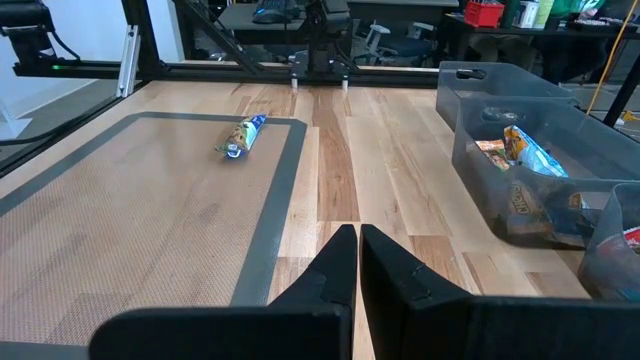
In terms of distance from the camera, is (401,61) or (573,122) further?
(401,61)

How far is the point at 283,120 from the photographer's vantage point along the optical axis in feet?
1.77

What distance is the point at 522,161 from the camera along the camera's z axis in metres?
0.35

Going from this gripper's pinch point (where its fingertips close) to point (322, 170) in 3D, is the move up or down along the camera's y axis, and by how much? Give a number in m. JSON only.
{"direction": "up", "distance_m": 0.033}

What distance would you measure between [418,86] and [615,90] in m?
3.89

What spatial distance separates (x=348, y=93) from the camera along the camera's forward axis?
0.67 m

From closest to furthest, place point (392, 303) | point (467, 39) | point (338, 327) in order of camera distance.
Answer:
point (338, 327) → point (392, 303) → point (467, 39)

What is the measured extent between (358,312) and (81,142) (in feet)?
1.49

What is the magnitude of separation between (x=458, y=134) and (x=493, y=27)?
2.34 m

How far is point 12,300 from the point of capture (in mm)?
239

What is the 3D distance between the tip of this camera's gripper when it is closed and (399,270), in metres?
0.04

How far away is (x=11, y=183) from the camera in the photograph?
0.37m

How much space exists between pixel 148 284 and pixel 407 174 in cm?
30.2

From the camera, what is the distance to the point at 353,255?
80mm

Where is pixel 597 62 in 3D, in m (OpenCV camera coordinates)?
(2.368, -1.037, 2.803)

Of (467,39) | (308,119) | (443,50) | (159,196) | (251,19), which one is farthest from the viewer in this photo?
(443,50)

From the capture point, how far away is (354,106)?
1.992ft

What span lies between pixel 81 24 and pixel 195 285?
365.3 cm

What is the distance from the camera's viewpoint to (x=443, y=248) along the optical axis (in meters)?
0.30

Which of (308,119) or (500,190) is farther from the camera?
(308,119)

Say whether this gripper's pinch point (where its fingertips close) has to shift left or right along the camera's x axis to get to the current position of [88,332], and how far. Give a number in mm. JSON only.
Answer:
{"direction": "left", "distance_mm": 172}

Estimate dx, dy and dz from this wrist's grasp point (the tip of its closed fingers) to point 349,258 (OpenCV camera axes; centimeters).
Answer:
(-0.5, 0.0, -3.1)

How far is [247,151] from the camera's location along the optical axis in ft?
1.43

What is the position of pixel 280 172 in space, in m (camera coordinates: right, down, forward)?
(-0.055, -0.011, 0.403)

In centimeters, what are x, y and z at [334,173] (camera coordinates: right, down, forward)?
(1.2, -1.0, 40.7)

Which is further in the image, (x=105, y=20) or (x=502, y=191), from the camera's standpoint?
(x=105, y=20)

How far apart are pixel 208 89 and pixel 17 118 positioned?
9.860 feet
